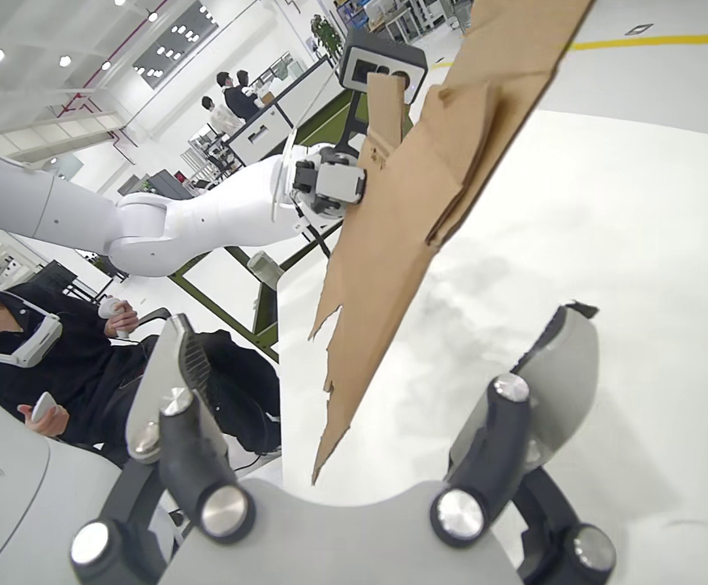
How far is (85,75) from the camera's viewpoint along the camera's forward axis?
4.963 m

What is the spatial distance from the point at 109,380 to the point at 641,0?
12.809ft

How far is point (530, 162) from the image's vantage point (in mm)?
460

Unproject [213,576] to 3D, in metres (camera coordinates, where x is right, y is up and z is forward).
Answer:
(-0.024, -0.047, 0.049)

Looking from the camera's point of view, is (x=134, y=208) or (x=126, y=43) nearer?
(x=134, y=208)

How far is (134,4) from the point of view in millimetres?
4653

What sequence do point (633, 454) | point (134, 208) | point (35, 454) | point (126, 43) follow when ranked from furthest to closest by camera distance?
point (126, 43), point (134, 208), point (35, 454), point (633, 454)

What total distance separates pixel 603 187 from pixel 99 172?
688.4 cm

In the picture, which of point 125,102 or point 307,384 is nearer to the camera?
point 307,384

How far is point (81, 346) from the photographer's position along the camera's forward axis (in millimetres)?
872

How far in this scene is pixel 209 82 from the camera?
17.443 ft

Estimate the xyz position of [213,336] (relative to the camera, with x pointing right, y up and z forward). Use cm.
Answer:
(-41.7, -13.5, 91.7)

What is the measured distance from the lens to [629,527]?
0.174 meters

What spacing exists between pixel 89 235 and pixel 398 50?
0.446m

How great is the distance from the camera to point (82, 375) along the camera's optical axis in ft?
2.801

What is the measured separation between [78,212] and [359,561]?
532 millimetres

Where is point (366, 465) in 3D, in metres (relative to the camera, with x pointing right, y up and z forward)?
(0.010, -0.176, 0.312)

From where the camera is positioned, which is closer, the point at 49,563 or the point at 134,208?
the point at 49,563

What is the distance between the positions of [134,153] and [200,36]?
89.05 inches

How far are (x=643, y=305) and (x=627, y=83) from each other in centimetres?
213.7

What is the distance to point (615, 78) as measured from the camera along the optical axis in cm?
168.1

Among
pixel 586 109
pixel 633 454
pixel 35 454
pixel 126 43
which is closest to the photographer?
pixel 633 454

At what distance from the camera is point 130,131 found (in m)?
5.247
